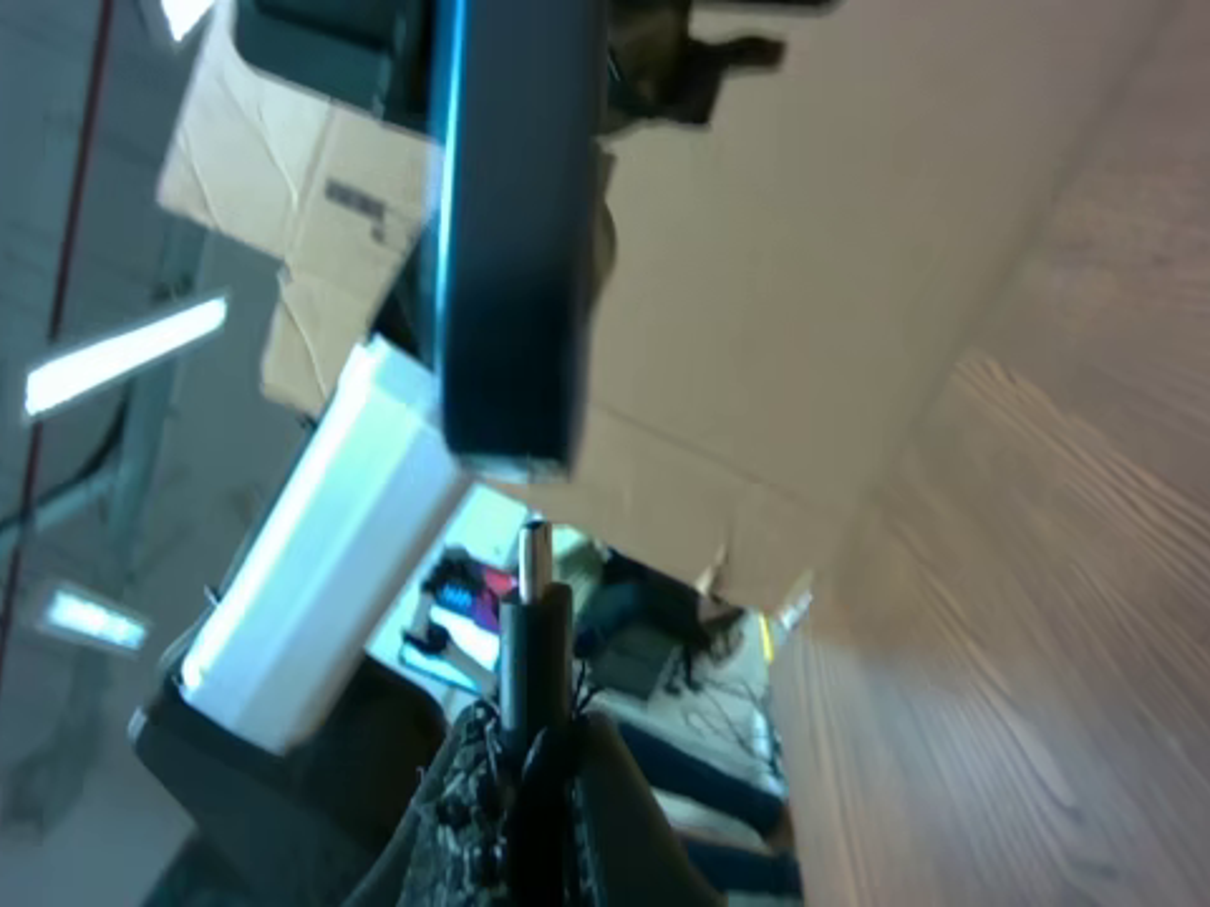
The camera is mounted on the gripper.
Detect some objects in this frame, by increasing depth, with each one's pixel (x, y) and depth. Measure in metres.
1. brown cardboard box: [795, 275], 0.812 m
2. white ceiling light: [71, 610], 4.145 m

